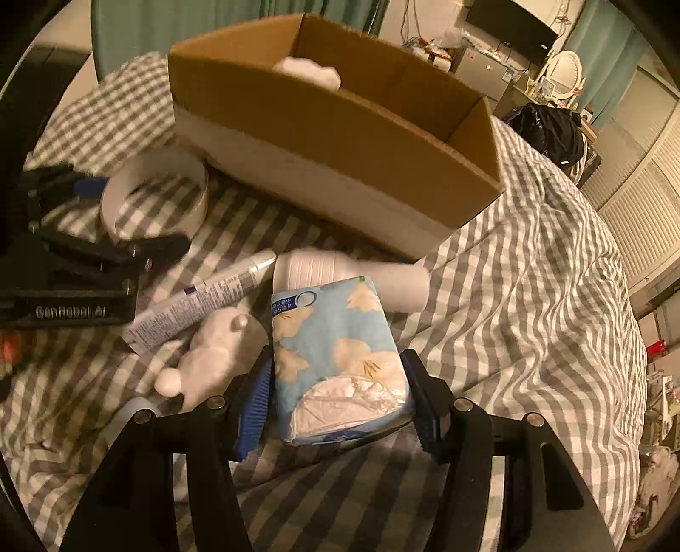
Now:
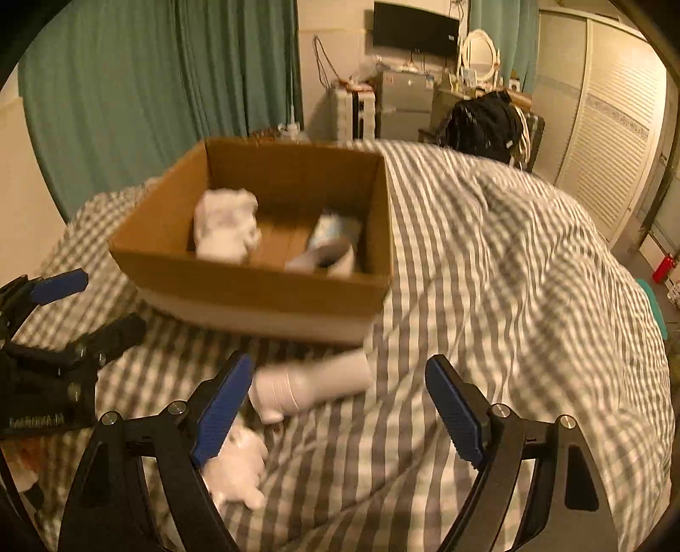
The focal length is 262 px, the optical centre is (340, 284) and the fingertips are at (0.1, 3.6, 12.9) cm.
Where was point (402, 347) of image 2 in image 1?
[457, 281]
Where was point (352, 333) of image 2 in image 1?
[419, 245]
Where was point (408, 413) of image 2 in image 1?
[450, 353]
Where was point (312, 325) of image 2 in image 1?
[379, 214]
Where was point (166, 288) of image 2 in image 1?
[223, 118]
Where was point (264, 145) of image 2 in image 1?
[367, 37]
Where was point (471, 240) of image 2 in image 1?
[532, 214]
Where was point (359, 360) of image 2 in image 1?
[417, 275]
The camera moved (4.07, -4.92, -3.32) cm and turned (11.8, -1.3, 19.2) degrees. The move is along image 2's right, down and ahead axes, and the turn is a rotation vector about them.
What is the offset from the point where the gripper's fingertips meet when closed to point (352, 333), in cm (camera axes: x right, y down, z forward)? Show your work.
In image 1: (419, 245)
Lens distortion: small
With the camera's turn undone = (419, 245) rotated by (-11.8, 1.3, -19.2) degrees = (416, 274)
Parallax in x = 416 - 352 = 64 px
Pixels from centre = 416 - 340 = 76 px
Depth = (focal length * move right - pixels from centre * move ahead) / parallax = (262 * 4.07 - 76 * (-3.32)) / 64 = (1066.34 - (-252.32)) / 64 = 1318.66 / 64 = 20.6 cm
Right of the camera: about 1.0 cm
Down from the camera: about 4.0 cm
Offset = (right, down, depth) - fingertips = (1.0, 4.0, 20.6) - (0.1, 3.6, 12.9) = (0.9, 0.4, 7.7) cm
Between the fingers? no
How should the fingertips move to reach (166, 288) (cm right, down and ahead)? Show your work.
In image 1: (223, 118)
Lens distortion: too large to triangulate
Depth by eye: about 16.8 cm
Right of the camera: about -13.2 cm
Down from the camera: about 0.4 cm
Offset = (right, down, depth) - fingertips = (-13.2, 0.4, 16.8) - (0.1, 3.6, 12.9) = (-13.3, -3.2, 3.9) cm
Between the fingers? no
